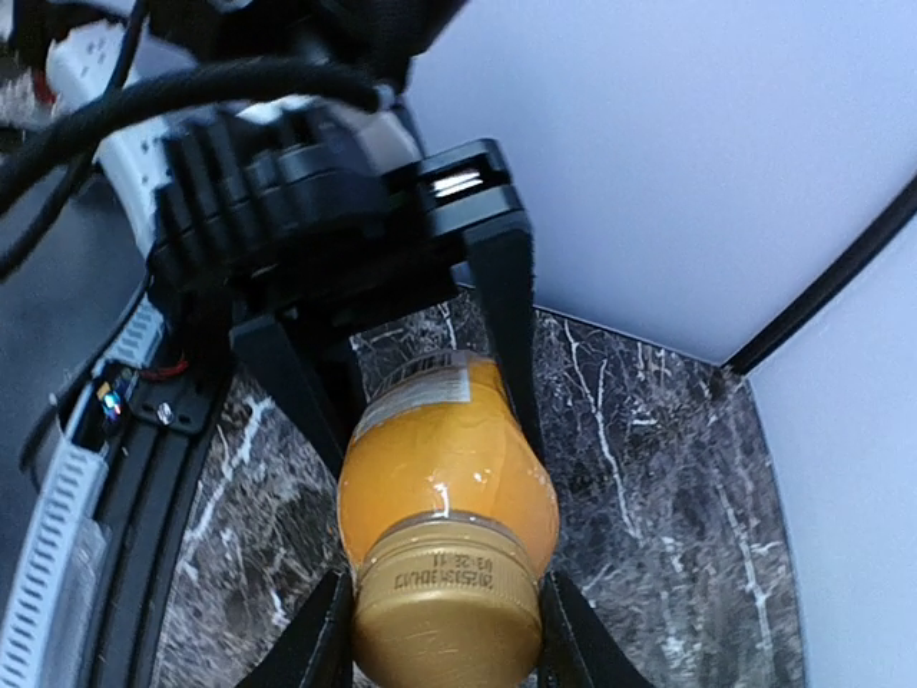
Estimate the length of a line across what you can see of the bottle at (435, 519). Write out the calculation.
True size ~ 5.6 cm
Endpoints: (338, 519), (558, 519)
Size in the image = 558 - 338 = 220 px
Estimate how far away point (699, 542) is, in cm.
47.5
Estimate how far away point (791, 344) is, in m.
0.643
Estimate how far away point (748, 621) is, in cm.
42.9
